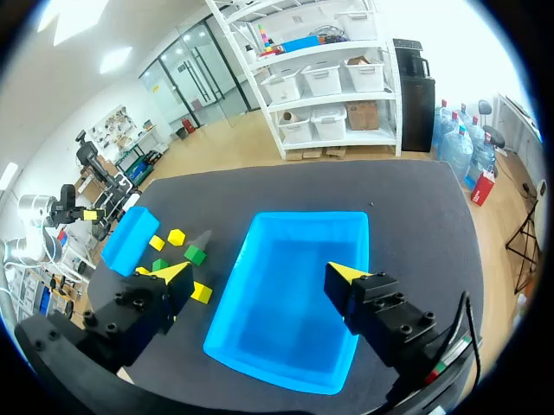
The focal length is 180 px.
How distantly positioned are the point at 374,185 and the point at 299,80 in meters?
1.316

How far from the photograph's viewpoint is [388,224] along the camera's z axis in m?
0.260

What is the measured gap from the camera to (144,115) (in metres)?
3.619

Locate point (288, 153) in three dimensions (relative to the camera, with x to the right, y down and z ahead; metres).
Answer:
(0.222, -0.476, 1.749)

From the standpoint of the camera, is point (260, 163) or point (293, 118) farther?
point (260, 163)

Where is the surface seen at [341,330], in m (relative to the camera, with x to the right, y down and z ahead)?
(0.101, 0.173, 0.185)

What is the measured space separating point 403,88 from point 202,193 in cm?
146.9

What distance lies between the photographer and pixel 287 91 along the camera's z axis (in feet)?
4.024

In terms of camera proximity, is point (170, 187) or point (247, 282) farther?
point (170, 187)

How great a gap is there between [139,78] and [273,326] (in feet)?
18.459

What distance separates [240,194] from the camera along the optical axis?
472 millimetres

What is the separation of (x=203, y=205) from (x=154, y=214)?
256 mm

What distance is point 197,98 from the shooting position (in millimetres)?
3411

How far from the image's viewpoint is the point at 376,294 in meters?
0.062

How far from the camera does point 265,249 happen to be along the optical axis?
30.5cm

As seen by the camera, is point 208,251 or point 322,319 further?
point 208,251

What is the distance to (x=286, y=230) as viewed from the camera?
11.42 inches

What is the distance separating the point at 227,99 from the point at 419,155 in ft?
11.235

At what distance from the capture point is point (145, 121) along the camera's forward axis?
368.9 cm

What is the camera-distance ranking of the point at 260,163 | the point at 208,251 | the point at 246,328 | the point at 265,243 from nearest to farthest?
the point at 246,328 < the point at 265,243 < the point at 208,251 < the point at 260,163

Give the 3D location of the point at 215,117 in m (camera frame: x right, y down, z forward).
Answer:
(-1.138, -1.900, 3.678)

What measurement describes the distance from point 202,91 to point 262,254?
4.058m

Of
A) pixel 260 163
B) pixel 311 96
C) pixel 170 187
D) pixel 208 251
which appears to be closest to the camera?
pixel 208 251
